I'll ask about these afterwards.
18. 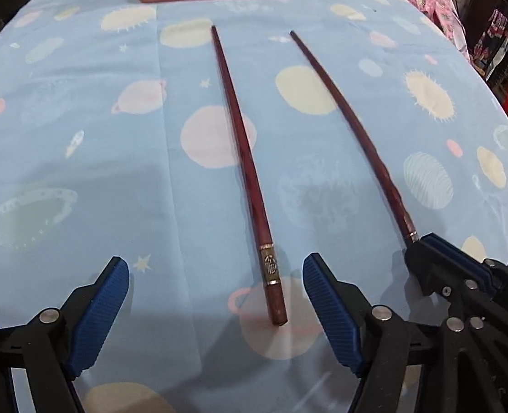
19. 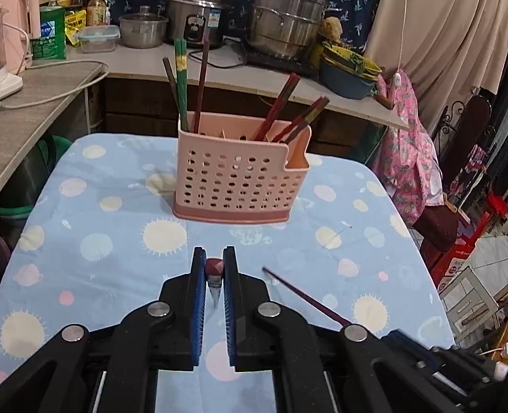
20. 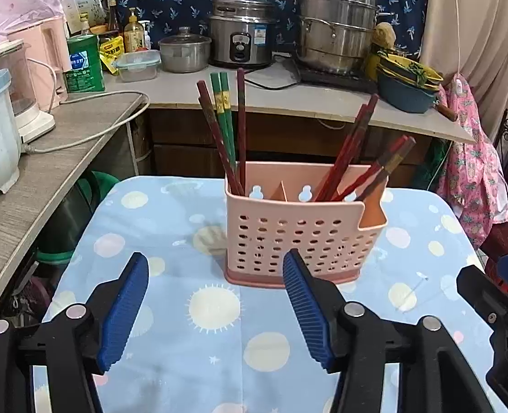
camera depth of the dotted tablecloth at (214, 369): 26 cm
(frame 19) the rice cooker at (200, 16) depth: 82 cm
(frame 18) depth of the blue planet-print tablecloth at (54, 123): 16 cm
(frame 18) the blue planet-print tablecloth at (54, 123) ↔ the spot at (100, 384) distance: 17 cm
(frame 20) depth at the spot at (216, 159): 91 cm
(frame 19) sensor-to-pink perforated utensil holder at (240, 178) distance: 37 cm
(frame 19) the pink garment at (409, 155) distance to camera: 102 cm
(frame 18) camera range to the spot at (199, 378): 11 cm
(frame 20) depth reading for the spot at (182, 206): 44 cm
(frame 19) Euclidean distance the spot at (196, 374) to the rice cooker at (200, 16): 103 cm
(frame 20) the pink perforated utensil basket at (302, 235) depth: 29 cm
